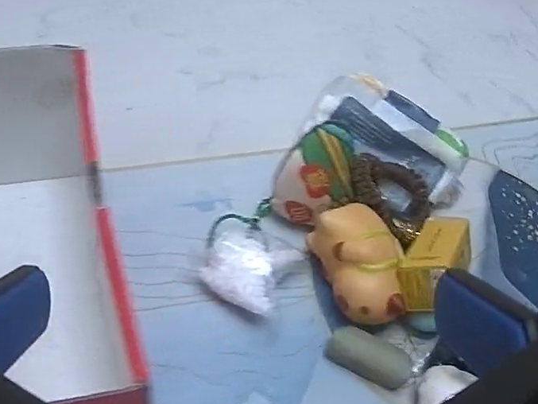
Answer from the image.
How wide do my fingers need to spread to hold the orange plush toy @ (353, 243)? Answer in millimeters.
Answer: 45 mm
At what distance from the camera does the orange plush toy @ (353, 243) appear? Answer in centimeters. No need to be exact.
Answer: 33 cm
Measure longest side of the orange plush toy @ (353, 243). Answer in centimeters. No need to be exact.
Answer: 7 cm
